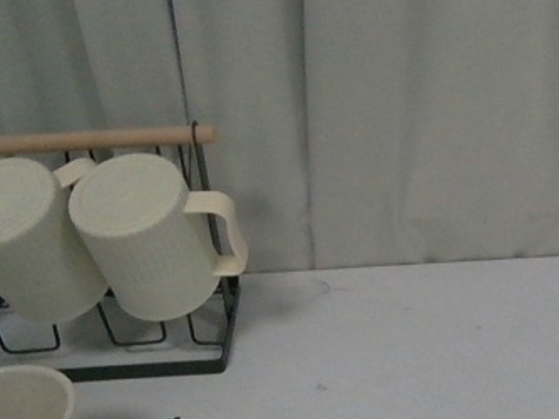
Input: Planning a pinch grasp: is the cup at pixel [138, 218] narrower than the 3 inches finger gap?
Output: No
